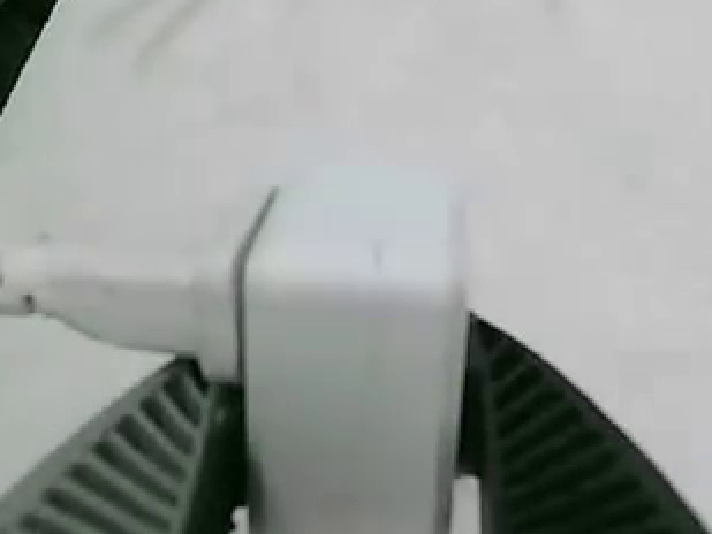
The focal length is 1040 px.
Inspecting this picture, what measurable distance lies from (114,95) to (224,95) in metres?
0.044

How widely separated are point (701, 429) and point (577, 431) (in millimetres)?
102

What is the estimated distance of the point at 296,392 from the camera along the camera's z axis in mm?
114

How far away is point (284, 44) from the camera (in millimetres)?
264

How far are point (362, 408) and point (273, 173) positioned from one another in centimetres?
16.2

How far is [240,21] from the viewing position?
0.274 metres

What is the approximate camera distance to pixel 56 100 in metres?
0.318

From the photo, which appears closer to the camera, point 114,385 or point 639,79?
point 639,79

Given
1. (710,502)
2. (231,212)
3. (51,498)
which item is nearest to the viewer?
(51,498)

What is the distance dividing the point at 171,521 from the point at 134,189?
0.691 feet

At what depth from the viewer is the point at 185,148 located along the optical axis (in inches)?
11.25

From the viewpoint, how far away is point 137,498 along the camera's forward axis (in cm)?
9.9

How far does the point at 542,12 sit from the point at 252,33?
0.275 feet

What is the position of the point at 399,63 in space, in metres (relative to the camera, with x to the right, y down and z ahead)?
(0.010, -0.048, 0.242)

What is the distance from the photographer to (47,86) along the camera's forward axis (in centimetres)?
32.0

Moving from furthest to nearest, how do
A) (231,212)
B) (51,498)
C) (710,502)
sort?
(231,212), (710,502), (51,498)

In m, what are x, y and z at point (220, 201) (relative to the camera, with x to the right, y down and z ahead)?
(-0.036, -0.018, 0.278)

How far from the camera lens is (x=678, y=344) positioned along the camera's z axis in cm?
20.4

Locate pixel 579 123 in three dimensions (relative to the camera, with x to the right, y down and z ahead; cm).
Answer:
(4.7, -3.0, 21.6)

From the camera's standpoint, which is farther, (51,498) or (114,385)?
(114,385)

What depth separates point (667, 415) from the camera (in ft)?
0.677

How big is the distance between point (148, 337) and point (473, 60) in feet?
0.439

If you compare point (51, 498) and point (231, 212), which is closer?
point (51, 498)
